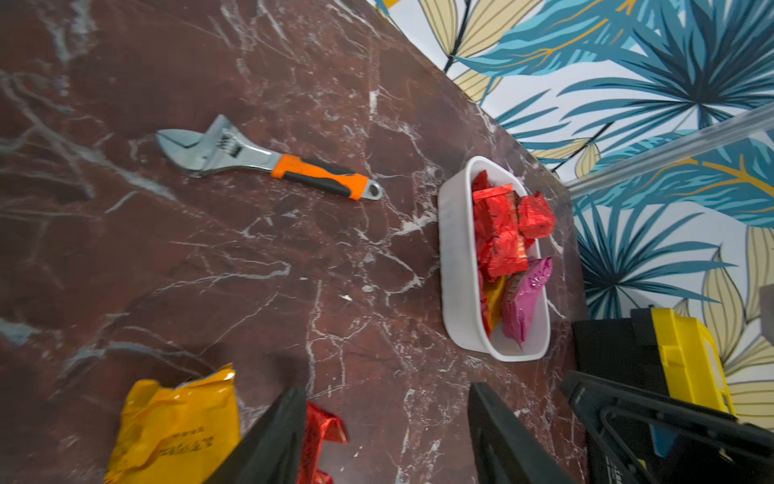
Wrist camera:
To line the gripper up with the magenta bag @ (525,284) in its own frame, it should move 18.3 cm to the right and 12.1 cm down.
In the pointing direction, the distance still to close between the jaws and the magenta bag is 23.1 cm.
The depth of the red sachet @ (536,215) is 35.3 cm.
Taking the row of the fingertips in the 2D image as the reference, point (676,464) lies below it.
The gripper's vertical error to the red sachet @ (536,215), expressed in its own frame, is 4.5 cm down.
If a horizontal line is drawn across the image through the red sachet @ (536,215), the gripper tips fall below it.
